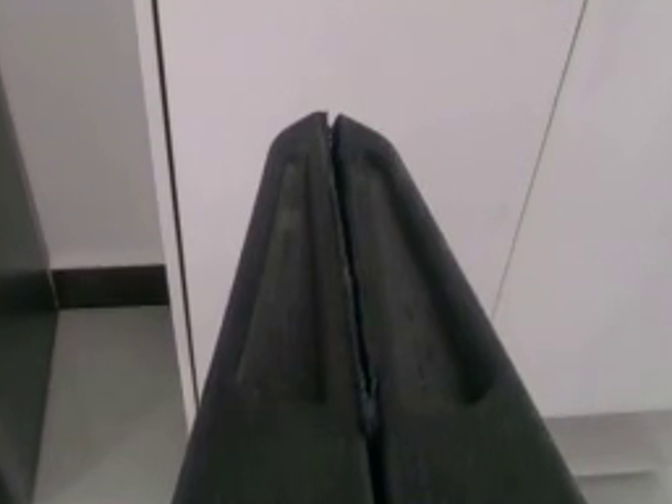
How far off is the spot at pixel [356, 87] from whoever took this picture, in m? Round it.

0.51 m, roughly.

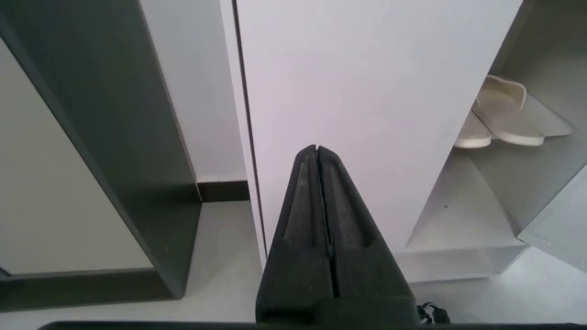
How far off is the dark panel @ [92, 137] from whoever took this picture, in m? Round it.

0.35 m, roughly.

